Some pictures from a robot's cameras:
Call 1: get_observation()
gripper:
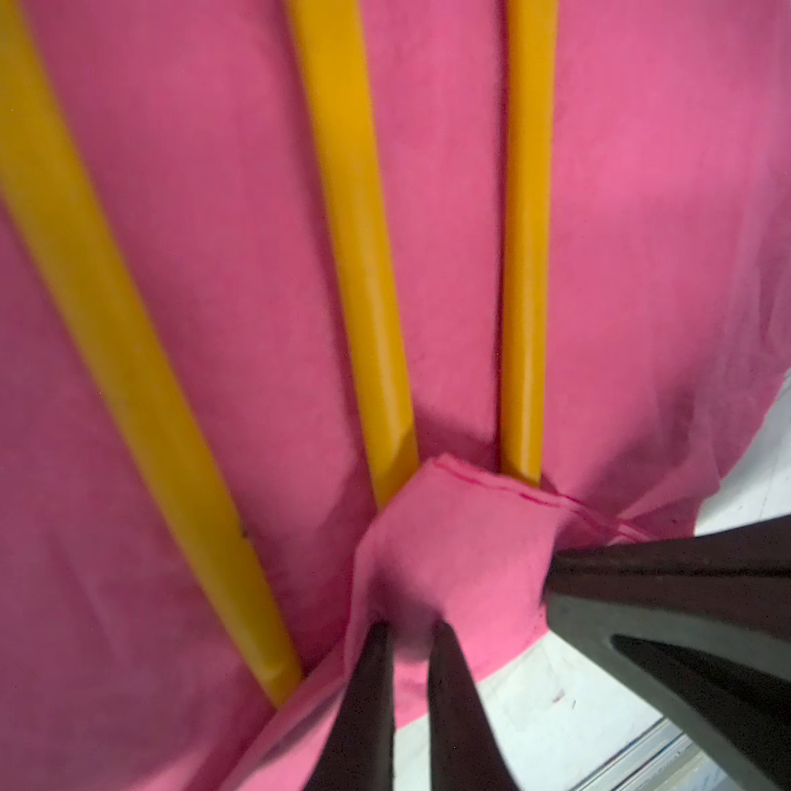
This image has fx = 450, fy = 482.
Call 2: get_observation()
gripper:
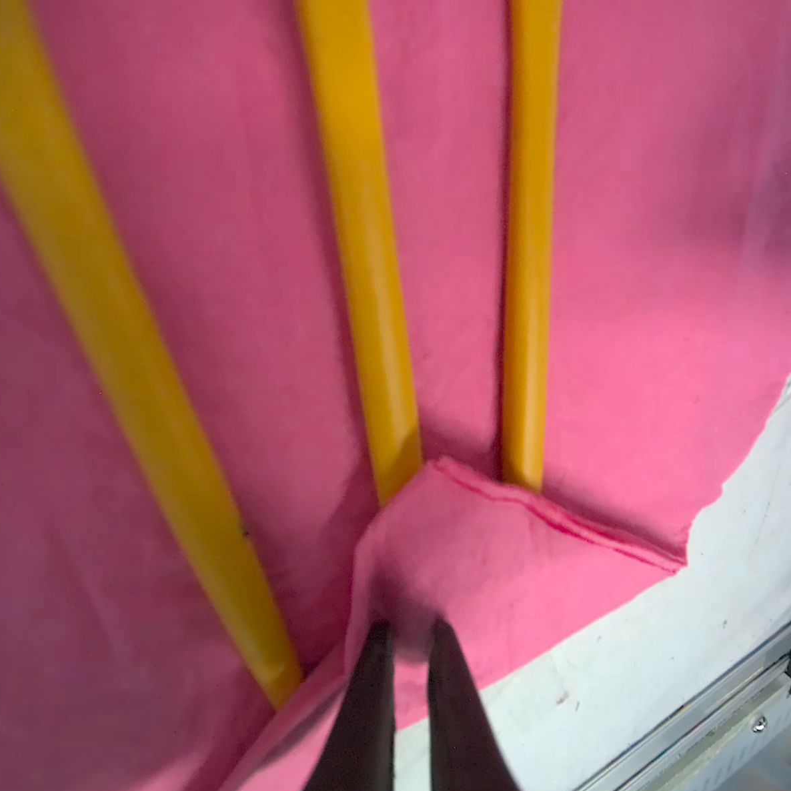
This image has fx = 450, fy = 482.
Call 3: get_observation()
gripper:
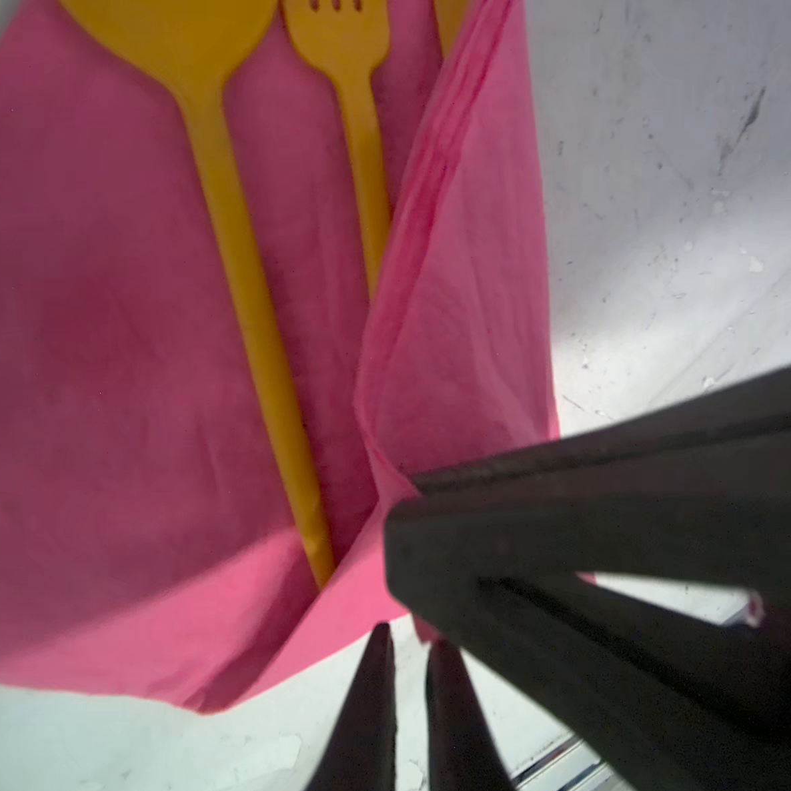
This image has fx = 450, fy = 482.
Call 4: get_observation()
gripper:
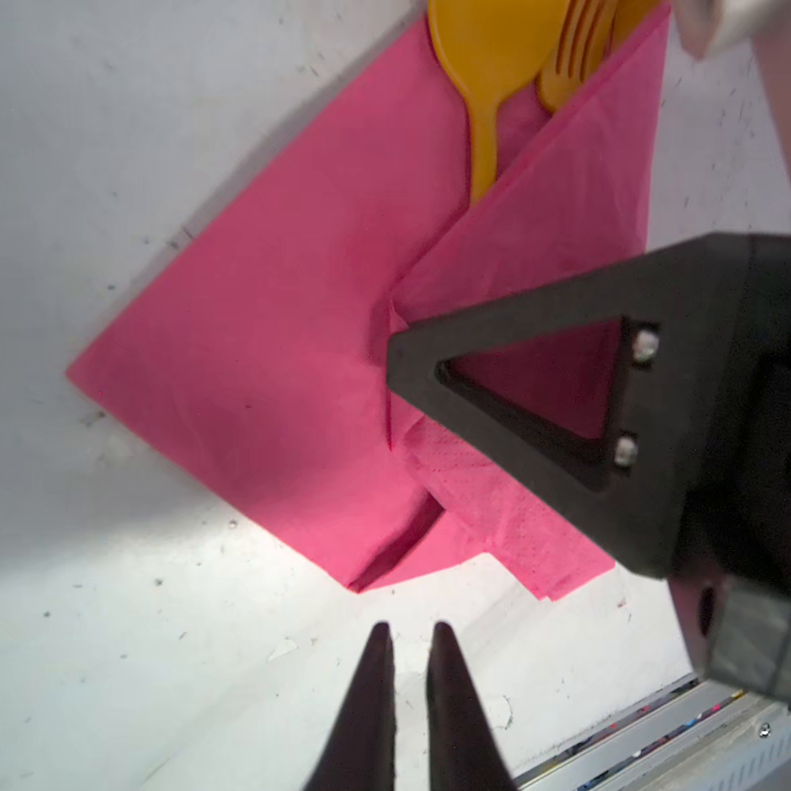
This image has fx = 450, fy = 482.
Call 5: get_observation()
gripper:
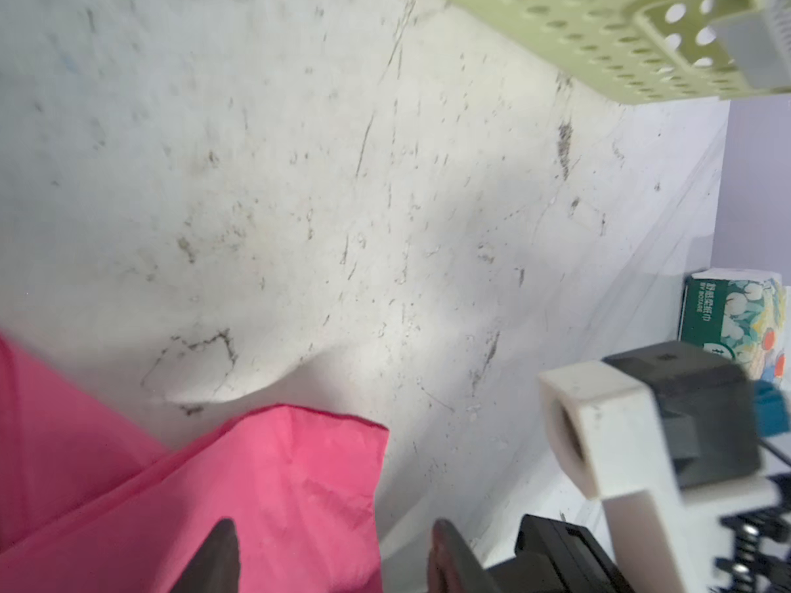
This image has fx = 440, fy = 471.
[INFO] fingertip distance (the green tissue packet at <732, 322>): 44.7 centimeters
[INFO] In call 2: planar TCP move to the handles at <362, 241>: left: 0.6 centimeters and up: 7.8 centimeters
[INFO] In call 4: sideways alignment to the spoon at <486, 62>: right: 2.1 centimeters
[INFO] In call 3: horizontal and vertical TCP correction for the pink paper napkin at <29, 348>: left: 7.5 centimeters and up: 5.6 centimeters
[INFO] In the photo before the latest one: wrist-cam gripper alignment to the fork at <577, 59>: right: 5.1 centimeters and up: 11.2 centimeters
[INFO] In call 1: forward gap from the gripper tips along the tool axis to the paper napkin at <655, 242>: 2.8 centimeters
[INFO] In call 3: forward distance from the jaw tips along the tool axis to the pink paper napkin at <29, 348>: 2.2 centimeters
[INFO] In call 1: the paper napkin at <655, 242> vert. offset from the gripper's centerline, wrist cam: up: 7.3 centimeters
